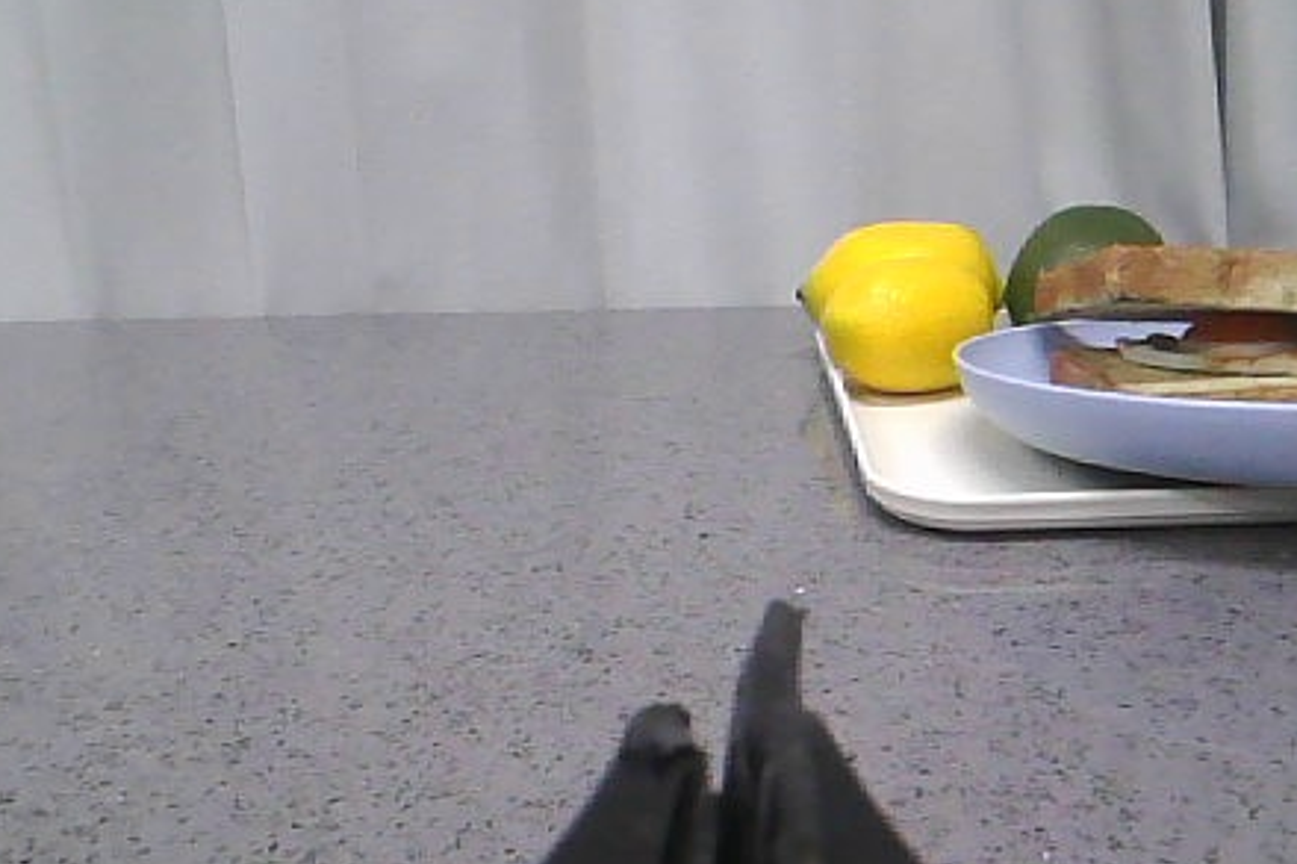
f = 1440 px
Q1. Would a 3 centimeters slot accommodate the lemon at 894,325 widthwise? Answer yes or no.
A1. no

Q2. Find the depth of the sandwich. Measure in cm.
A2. 49.5 centimeters

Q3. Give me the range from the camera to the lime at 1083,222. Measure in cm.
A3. 63.8 centimeters

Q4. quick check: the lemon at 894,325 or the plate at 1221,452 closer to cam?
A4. the plate

